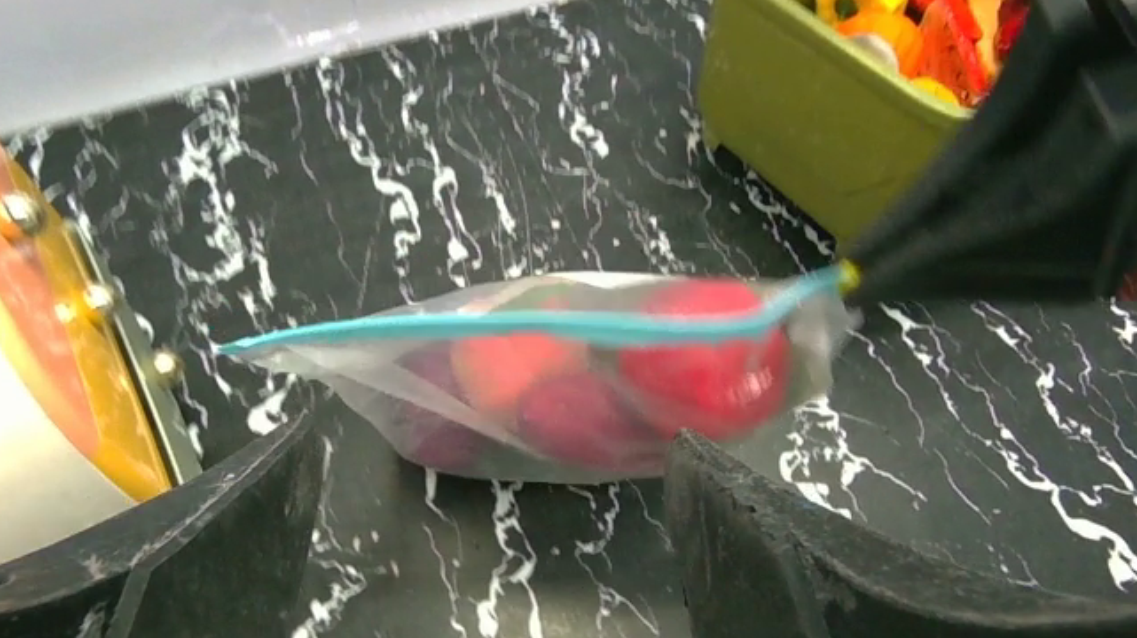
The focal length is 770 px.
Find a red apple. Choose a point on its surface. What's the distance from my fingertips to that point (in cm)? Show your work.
Where the fingertips would meet: pixel (488, 434), depth ~ 14.9 cm
Red apple: pixel (582, 427), depth ~ 32.2 cm
Ahead = object depth - fingertip depth = 32.2 - 14.9 = 17.3 cm
Right of the fingertips ~ 3.7 cm
Down from the fingertips ~ 1.9 cm
Straight-line distance = sqrt(ahead**2 + right**2 + down**2) = sqrt(17.3**2 + 3.7**2 + 1.9**2) = 17.8 cm
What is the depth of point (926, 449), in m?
0.498
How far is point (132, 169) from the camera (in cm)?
63.6
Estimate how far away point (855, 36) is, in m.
0.557
